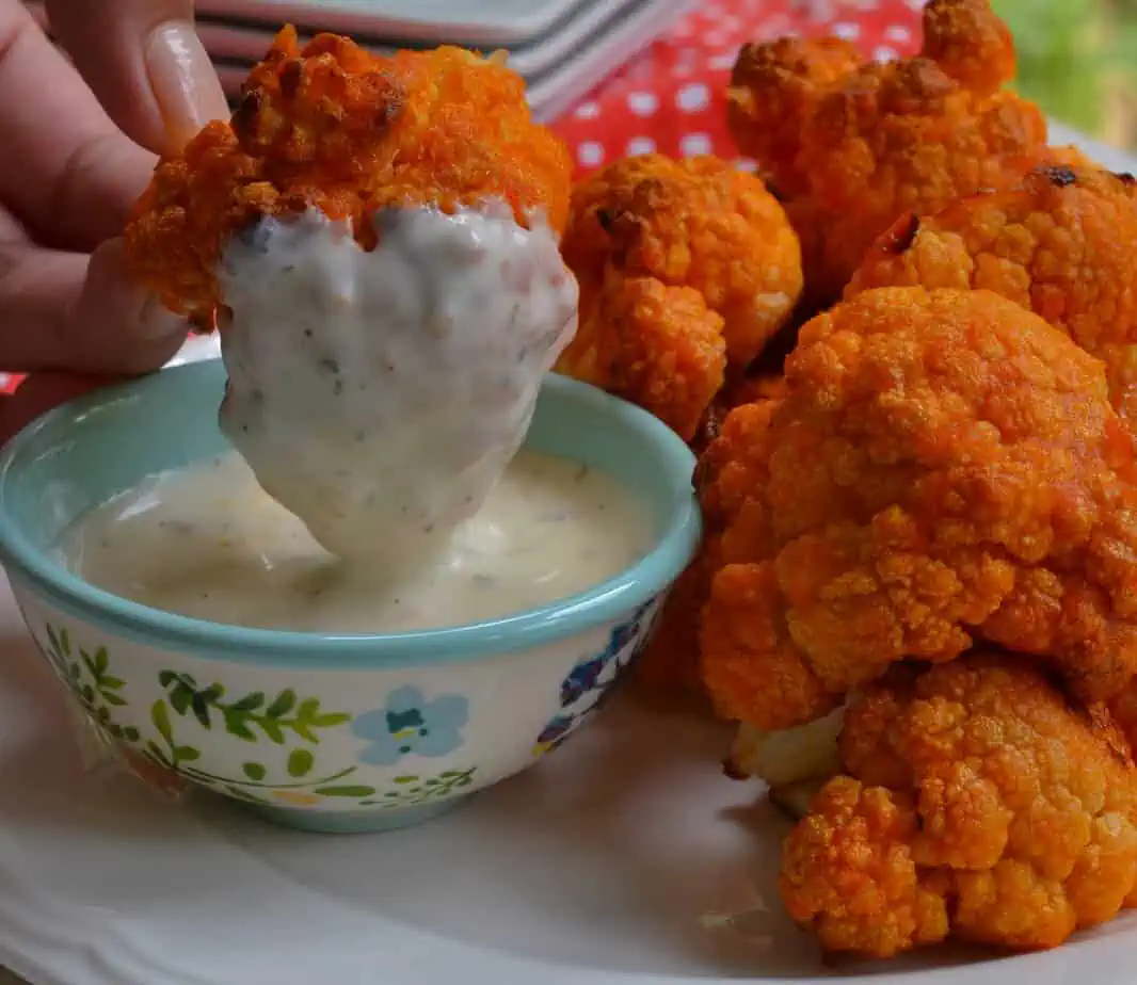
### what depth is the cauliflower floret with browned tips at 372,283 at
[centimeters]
Approximately 26.8 cm

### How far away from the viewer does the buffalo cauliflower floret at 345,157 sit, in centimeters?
Approximately 26.9 cm

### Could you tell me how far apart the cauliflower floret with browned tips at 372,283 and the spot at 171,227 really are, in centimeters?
Approximately 2.8 cm

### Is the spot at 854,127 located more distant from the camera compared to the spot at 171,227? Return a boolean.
True

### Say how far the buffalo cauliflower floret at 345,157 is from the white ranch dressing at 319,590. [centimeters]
Approximately 6.1 cm

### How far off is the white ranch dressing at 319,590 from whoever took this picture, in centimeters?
Approximately 30.0 cm

